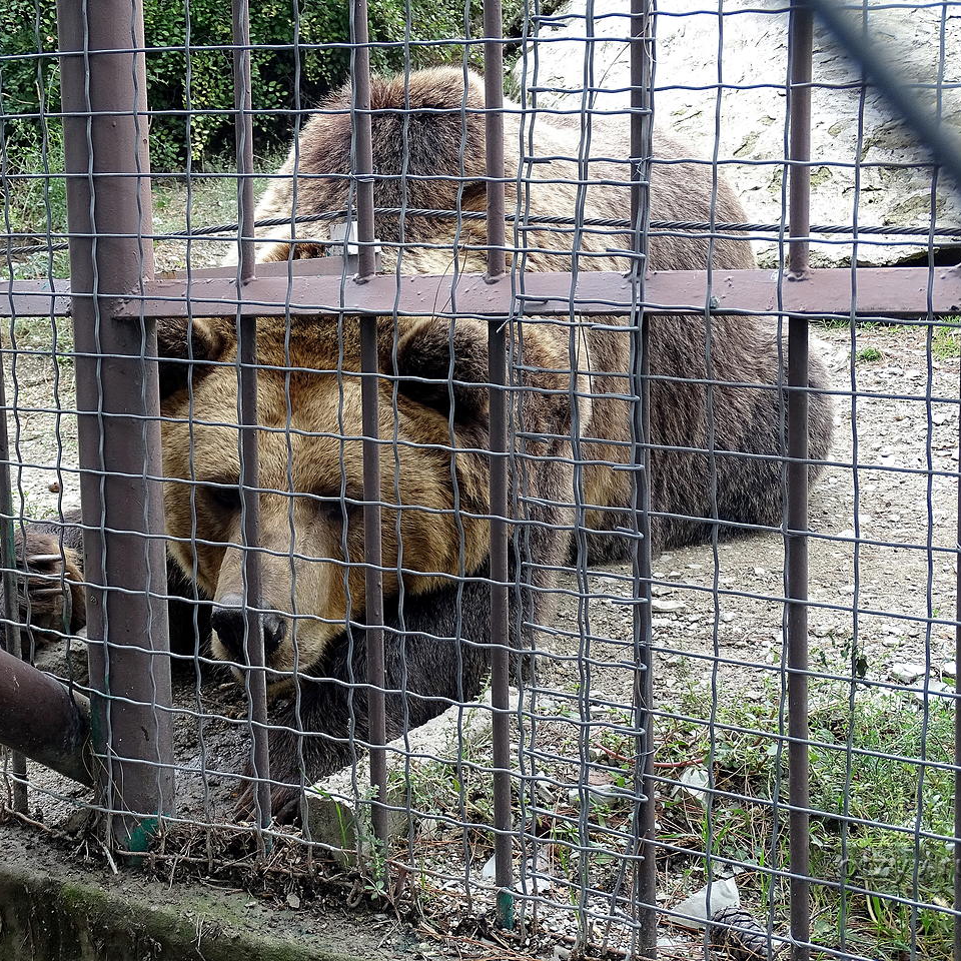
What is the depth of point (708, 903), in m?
2.176
